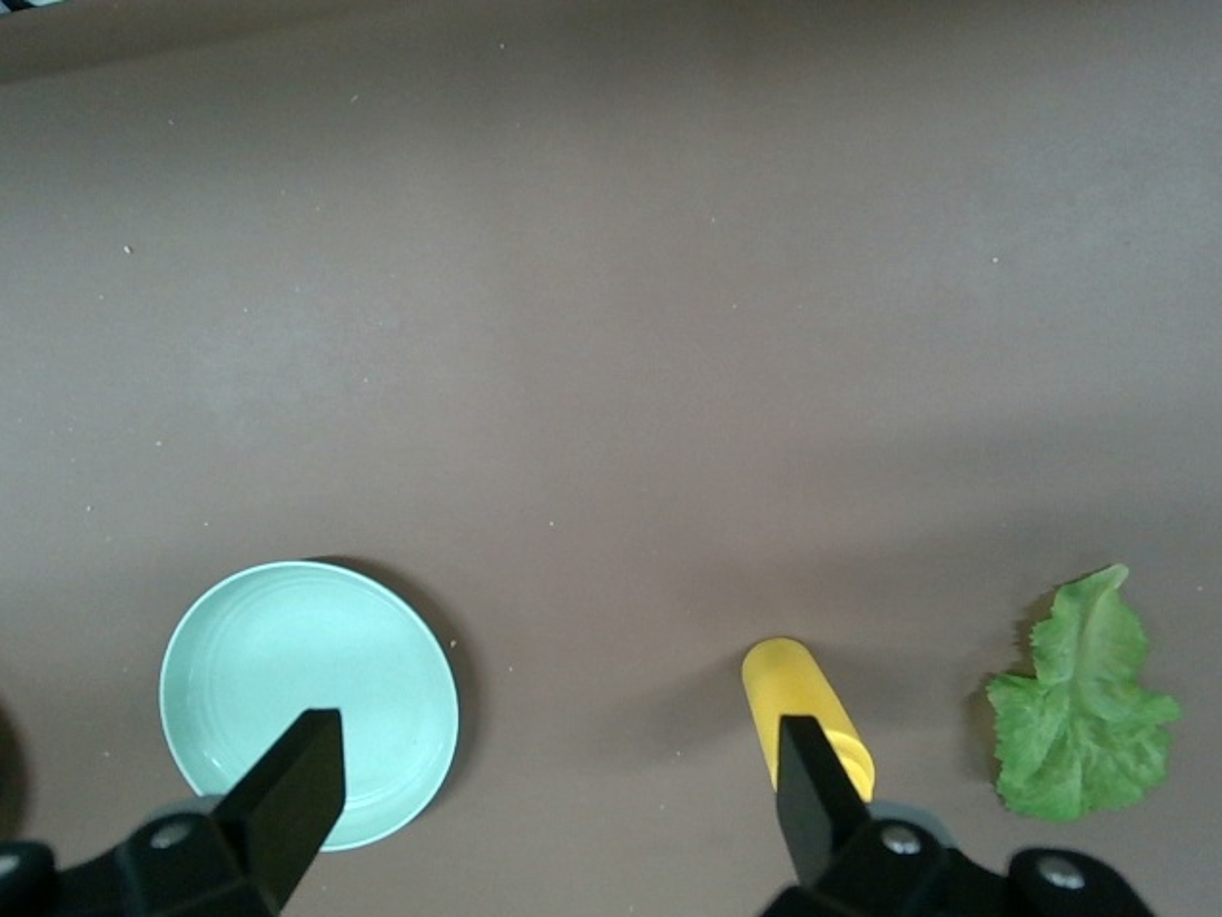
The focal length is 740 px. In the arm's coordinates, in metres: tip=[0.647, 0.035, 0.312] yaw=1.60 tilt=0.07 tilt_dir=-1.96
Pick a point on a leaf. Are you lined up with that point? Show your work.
Leaf: pixel (1081, 707)
Going straight down, the gripper lands at: (626, 512)
Error right in the image ≈ 0.288 m
Error up in the image ≈ -0.125 m
Image right, in the arm's axes = (cos(yaw), sin(yaw)) = (cos(1.60), sin(1.60)) = (-0.029, 1.000)
Image up, in the arm's axes = (-sin(yaw), cos(yaw)) = (-1.000, -0.029)
Move = error right × image right + error up × image up = 0.288 × (-0.029, 1.000) + (-0.125) × (-1.000, -0.029) = (0.117, 0.292) m
Goal = tip + move = (0.647, 0.035) + (0.117, 0.292) = (0.764, 0.327) m
Length of the move = √(0.117² + 0.292²) = 0.315 m
Lined up (within 0.02 m)? 0.315 ≥ 0.02, so no
